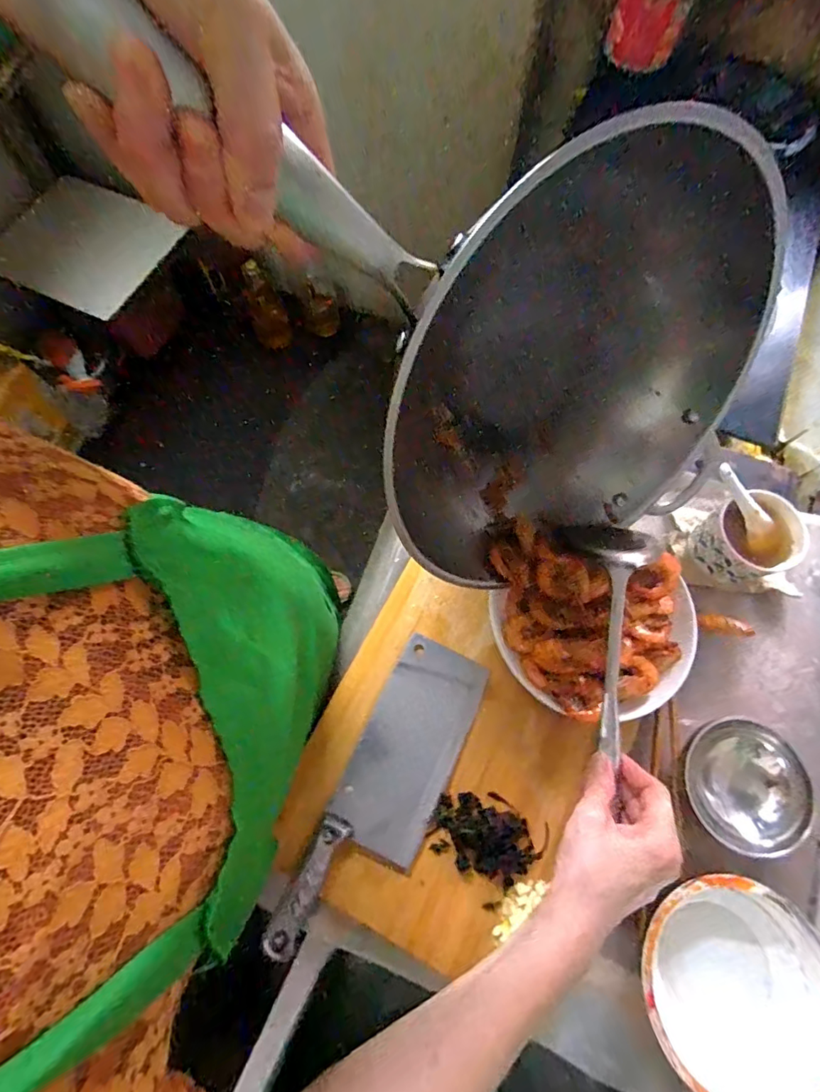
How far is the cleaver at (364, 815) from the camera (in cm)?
43.8
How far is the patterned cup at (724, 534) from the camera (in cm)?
51.8
